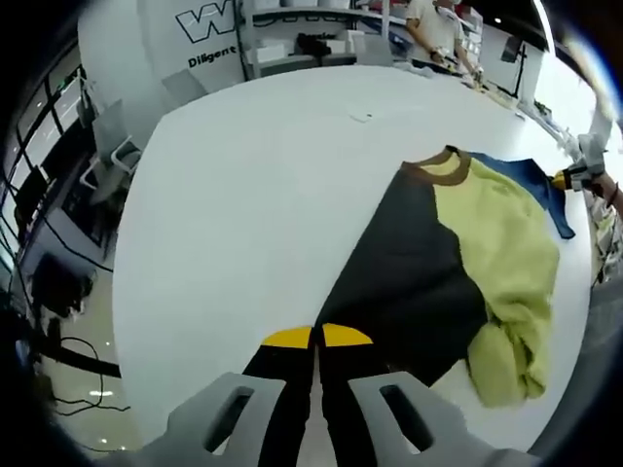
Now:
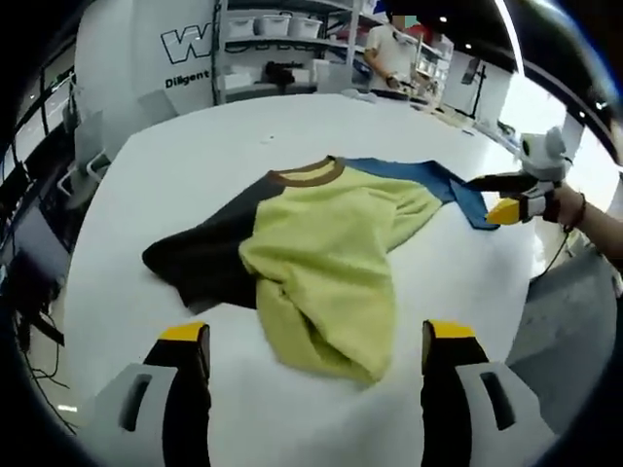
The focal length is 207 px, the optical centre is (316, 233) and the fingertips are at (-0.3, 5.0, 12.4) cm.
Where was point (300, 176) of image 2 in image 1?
[437, 170]
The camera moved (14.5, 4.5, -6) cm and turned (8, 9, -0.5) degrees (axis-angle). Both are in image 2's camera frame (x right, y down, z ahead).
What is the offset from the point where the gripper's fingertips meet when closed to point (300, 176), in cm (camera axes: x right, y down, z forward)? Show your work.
Same point in image 1: (437, 170)
Lens distortion: too large to triangulate
Depth ≈ 31.7 cm
Right of the camera ≈ -2.5 cm
Down from the camera ≈ -9.0 cm
Offset = (right, down, depth) - fingertips = (-2.5, -9.0, 31.7) - (-0.3, 5.0, 12.4) = (-2.2, -14.0, 19.3) cm
Between the fingers? no
